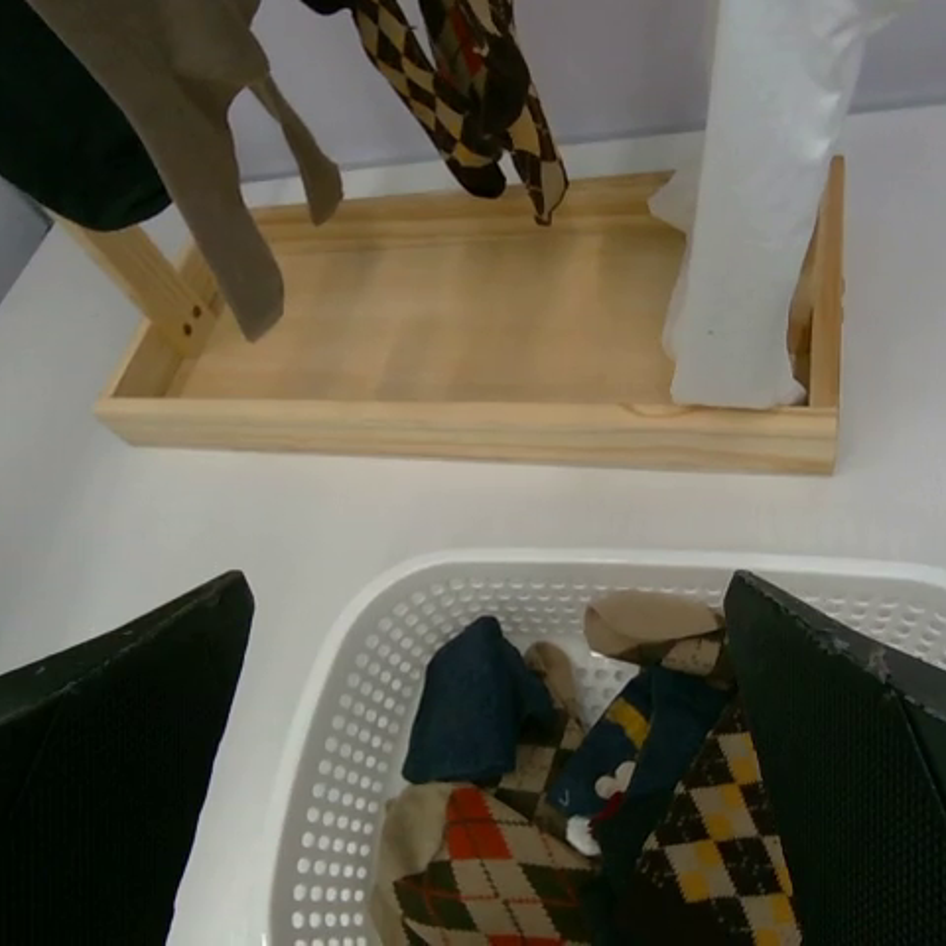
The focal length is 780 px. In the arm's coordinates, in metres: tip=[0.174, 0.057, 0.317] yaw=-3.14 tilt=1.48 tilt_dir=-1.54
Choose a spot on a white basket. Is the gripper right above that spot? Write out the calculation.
White basket: pixel (349, 734)
Where the gripper would land: (649, 831)
Error right in the picture ≈ -0.154 m
Error up in the picture ≈ 0.053 m
Picture right, in the arm's axes = (cos(yaw), sin(yaw)) = (cos(-3.14), sin(-3.14)) = (-1.000, -0.002)
Picture up, in the arm's axes = (-sin(yaw), cos(yaw)) = (0.002, -1.000)
Move = error right × picture right + error up × picture up = -0.154 × (-1.000, -0.002) + 0.053 × (0.002, -1.000) = (0.154, -0.053) m
Goal = tip + move = (0.174, 0.057) + (0.154, -0.053) = (0.328, 0.004) m
Length of the move = √(0.154² + (-0.053)²) = 0.163 m
Lined up (within 0.02 m)? 0.163 ≥ 0.02, so no
